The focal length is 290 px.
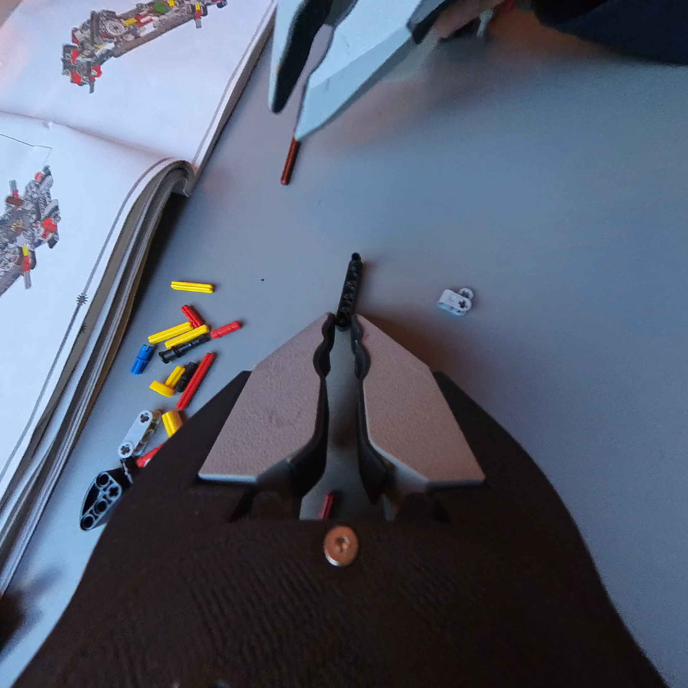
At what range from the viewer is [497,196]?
17.0cm

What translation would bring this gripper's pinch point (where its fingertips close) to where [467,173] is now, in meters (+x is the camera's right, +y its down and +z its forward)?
(0.075, -0.088, 0.022)

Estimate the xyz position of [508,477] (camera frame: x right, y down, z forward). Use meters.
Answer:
(0.037, 0.030, 0.064)

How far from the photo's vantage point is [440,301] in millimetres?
150

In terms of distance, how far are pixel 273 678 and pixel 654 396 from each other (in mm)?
190

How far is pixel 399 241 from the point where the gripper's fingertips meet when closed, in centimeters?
5.6

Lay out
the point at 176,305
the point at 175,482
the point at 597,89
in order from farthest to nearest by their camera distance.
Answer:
the point at 597,89, the point at 176,305, the point at 175,482

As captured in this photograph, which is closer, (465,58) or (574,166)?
(574,166)

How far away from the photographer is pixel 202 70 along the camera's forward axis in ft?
0.645

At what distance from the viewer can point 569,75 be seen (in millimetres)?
188

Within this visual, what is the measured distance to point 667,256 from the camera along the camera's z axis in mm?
156

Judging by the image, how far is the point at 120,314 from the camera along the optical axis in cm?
15.3

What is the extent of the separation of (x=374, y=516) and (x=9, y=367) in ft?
0.625

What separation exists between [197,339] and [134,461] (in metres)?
0.065

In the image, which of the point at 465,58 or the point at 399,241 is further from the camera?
the point at 465,58

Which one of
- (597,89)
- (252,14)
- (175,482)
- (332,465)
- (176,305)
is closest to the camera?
(175,482)

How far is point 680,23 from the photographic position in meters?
0.162

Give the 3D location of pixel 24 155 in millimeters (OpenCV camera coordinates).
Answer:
(-187, -110, 169)

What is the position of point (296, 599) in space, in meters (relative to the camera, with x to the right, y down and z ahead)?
(-0.007, 0.039, 0.044)

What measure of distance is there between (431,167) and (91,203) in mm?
192

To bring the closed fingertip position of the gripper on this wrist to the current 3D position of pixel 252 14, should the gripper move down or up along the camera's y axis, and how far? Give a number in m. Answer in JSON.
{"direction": "up", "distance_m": 0.223}

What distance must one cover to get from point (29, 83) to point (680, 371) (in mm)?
434

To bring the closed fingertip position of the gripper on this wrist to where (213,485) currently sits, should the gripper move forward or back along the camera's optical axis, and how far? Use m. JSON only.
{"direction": "back", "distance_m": 0.089}

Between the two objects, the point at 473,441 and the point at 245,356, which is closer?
the point at 473,441

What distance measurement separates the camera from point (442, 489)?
6.3 cm

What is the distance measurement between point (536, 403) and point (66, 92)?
352 millimetres

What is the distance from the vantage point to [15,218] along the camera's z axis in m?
0.160
